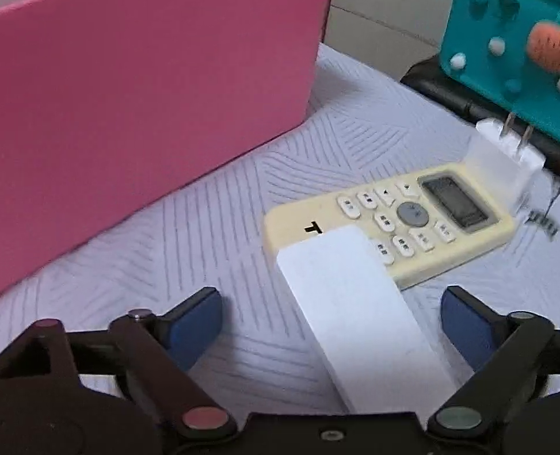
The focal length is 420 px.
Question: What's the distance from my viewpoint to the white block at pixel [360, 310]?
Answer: 15.4 centimeters

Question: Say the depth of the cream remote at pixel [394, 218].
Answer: 18.9 centimeters

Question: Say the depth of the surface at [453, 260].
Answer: 18.4 centimeters

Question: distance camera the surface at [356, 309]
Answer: 15.4 centimeters

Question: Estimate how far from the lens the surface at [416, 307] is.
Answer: 17.7 centimeters

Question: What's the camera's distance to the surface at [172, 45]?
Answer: 14.7 centimeters

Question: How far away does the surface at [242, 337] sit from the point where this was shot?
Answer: 16.1 centimeters

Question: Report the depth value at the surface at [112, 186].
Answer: 16.8 centimeters

